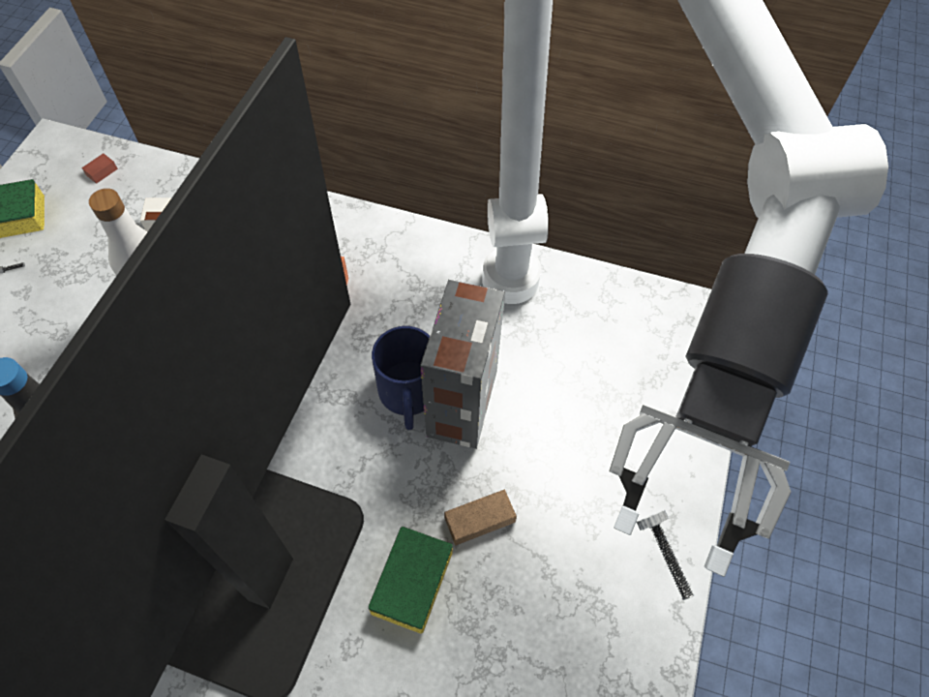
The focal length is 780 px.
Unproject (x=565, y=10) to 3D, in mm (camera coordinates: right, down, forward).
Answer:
(121, -404, 929)

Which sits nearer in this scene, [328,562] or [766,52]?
[766,52]

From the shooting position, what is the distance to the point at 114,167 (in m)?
1.11

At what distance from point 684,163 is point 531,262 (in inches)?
10.63

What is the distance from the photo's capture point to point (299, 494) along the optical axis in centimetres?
86.7

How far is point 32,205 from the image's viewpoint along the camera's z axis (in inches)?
40.86

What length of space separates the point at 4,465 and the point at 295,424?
52.9 centimetres

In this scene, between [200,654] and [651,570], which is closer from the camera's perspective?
[200,654]

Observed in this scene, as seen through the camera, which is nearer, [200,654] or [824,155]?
[824,155]

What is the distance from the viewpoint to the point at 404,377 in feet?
3.11

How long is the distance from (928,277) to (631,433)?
1.85m

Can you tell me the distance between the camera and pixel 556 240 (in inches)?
50.92

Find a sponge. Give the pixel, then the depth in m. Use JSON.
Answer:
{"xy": [410, 580], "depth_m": 0.801}

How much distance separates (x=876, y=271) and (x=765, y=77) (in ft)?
5.66

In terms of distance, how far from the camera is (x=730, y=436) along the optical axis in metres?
0.46

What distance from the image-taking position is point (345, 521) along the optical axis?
0.85m

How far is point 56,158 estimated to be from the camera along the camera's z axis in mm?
1127

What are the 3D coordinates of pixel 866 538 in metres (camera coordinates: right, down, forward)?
(0.843, 0.399, 1.633)

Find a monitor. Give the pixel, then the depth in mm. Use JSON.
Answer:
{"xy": [157, 424], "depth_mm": 527}
